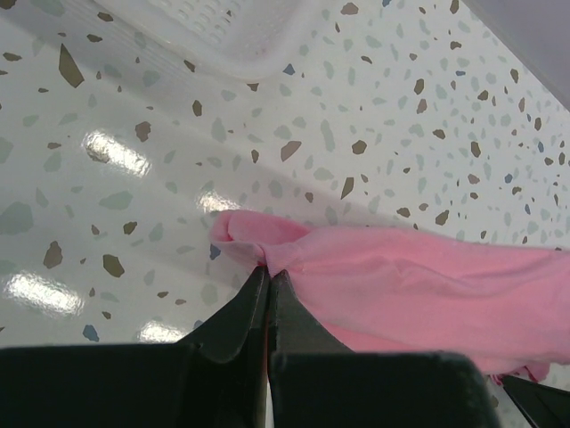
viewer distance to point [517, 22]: 45.0 cm
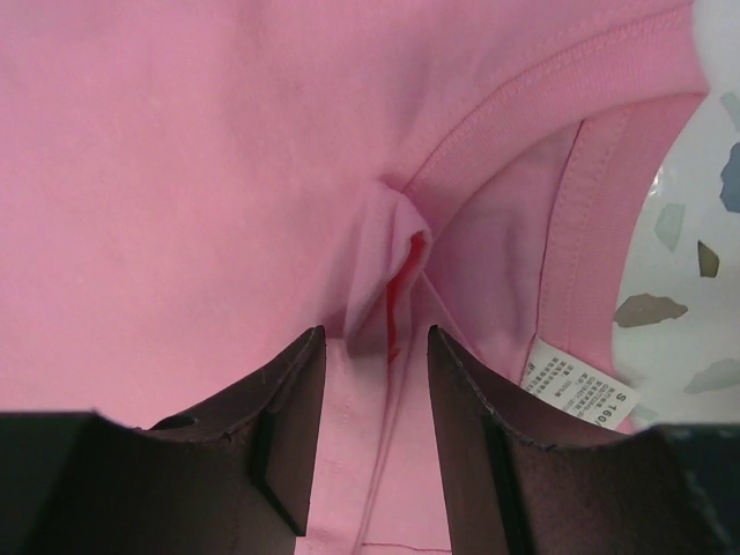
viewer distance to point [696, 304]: 13.9 cm
